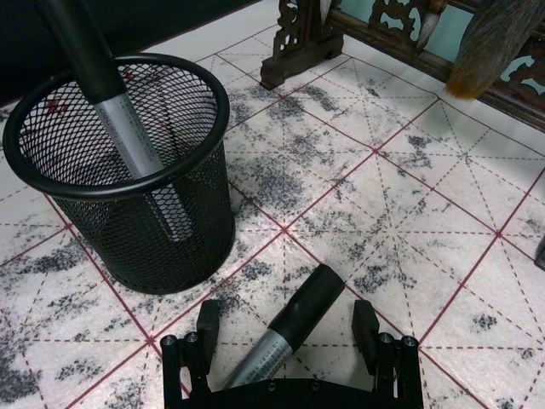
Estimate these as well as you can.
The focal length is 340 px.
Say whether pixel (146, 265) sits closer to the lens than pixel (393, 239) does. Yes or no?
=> yes
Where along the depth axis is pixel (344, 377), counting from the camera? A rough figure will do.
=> 168mm
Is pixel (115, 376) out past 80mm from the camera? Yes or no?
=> yes
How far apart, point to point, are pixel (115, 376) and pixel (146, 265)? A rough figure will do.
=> 58mm
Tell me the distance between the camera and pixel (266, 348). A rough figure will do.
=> 162mm
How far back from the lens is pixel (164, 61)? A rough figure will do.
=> 166mm
